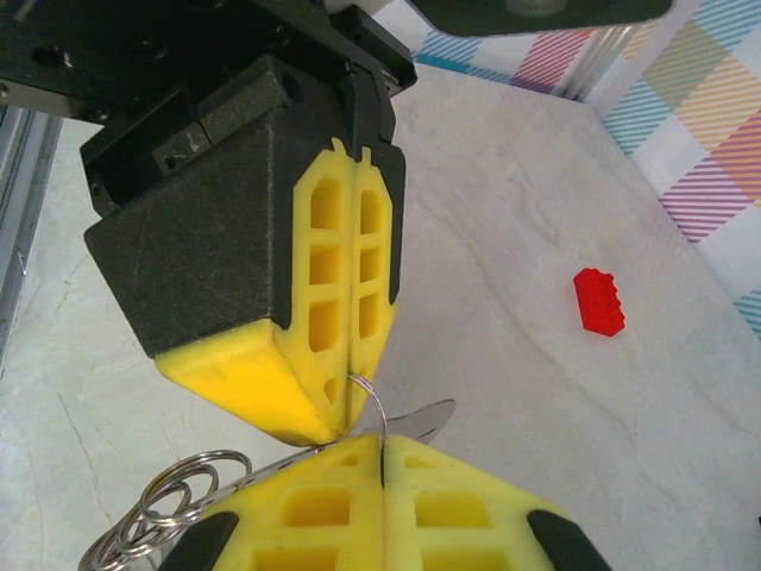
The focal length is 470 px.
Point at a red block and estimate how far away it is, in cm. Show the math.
Position in the image: (598, 301)
Edge pixels: (592, 267), (606, 336)
Span in the image = sqrt((606 - 592)**2 + (336 - 267)**2) = 70 px
True span ~ 6.9 cm
Depth = focal length * true span / span in the image = 470 * 6.9 / 70 = 46.3 cm
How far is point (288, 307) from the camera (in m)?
0.082
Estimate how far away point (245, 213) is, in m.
0.078
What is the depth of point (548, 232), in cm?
51.0
